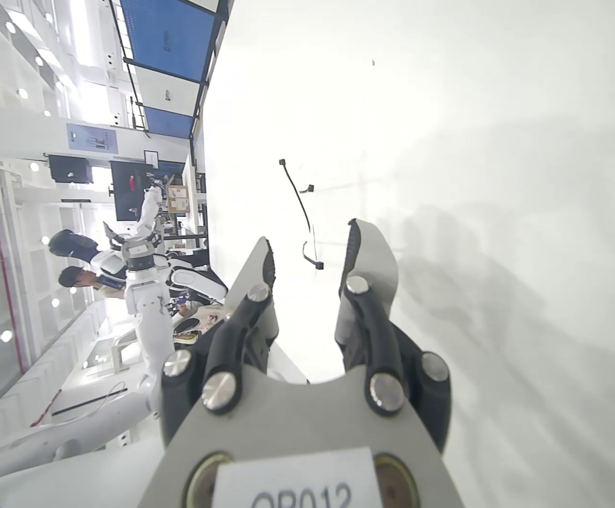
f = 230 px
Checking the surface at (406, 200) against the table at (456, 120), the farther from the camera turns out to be the surface at (406, 200).
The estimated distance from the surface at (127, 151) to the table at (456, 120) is 609.4 centimeters.
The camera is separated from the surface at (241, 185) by 43.7 centimeters.
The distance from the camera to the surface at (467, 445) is 11.4 centimeters.
